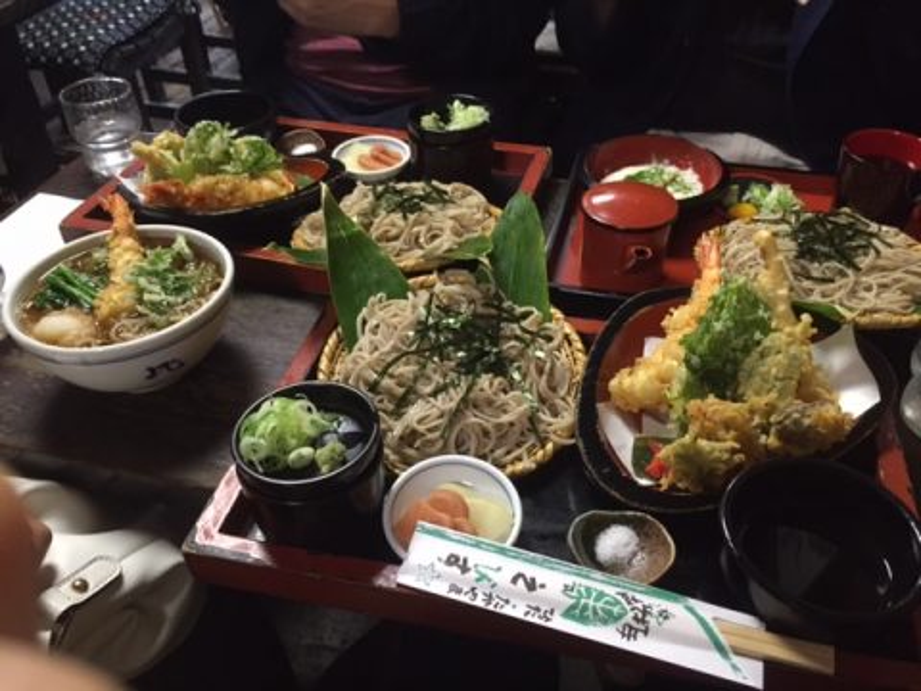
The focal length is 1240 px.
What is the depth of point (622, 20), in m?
1.253
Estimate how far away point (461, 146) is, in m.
1.073
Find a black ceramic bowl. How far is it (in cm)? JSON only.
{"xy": [252, 215], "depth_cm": 102.0}
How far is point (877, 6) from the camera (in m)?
1.160
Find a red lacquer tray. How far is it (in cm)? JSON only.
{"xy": [311, 279], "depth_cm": 99.2}
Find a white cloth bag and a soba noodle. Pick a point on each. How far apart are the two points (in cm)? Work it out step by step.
White cloth bag: pixel (108, 586), depth ≈ 82.3 cm
Soba noodle: pixel (449, 379), depth ≈ 86.6 cm
Offset in the image plane ≈ 26.4 cm
Depth offset = 86.6 − 82.3 = 4.3 cm
Distance = √(offset in the image plane² + depth offset²) = √(26.4² + 4.3²) = 26.7 cm
